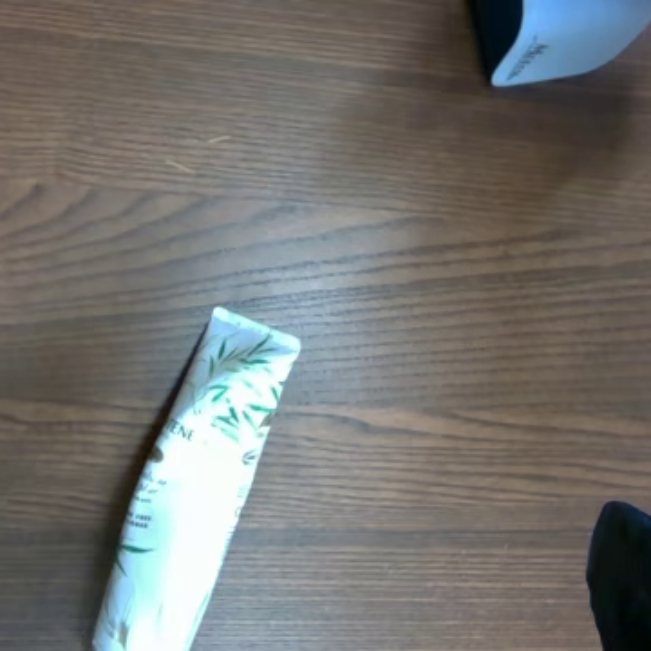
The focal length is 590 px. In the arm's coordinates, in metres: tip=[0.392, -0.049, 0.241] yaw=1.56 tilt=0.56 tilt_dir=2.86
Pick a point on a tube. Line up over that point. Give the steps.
Tube: at (192, 489)
Spot straight below the gripper: (201, 426)
Offset right in the picture: about -0.004 m
Offset up in the picture: about -0.031 m
Picture right, in the arm's axes = (cos(yaw), sin(yaw)) = (cos(1.56), sin(1.56)) = (0.011, 1.000)
Picture up, in the arm's axes = (-sin(yaw), cos(yaw)) = (-1.000, 0.011)
Move = offset right * picture right + offset up * picture up = -0.004 * (0.011, 1.000) + (-0.031) * (-1.000, 0.011) = (0.031, -0.004) m
Target = tip + move = (0.392, -0.049) + (0.031, -0.004) = (0.423, -0.053) m
Length of the move = sqrt(0.031^2 + (-0.004)^2) = 0.031 m
Lined up to begin with (within 0.02 m)? 0.031 >= 0.02, so no
